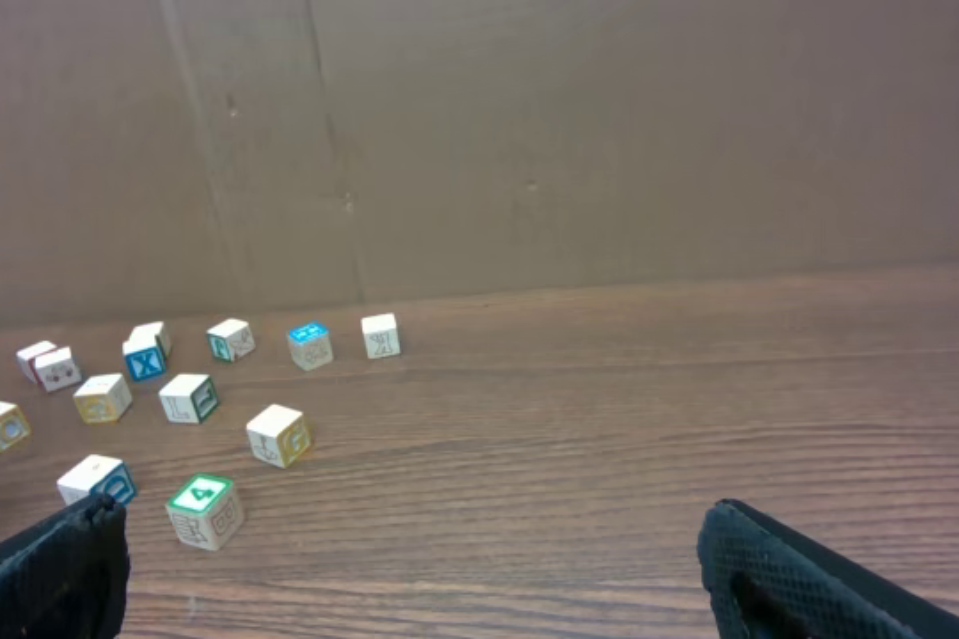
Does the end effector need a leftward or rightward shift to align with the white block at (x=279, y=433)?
Left for the white block at (x=279, y=433).
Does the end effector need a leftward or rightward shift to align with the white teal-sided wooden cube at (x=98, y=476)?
Left for the white teal-sided wooden cube at (x=98, y=476).
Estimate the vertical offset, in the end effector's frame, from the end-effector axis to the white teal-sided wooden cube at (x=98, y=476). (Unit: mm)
The gripper should go 180 mm down.
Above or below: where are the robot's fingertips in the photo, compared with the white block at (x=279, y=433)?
The robot's fingertips appear below the white block at (x=279, y=433) in the photo.
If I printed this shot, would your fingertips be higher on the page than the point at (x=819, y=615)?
Yes.
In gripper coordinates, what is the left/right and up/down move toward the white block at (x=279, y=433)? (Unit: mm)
You'd move 102 mm left and 166 mm down.
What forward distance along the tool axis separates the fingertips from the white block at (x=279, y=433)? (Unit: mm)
About 254 mm, forward only.
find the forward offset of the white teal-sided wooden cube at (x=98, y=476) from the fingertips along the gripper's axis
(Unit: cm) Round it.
I'd say 22 cm.
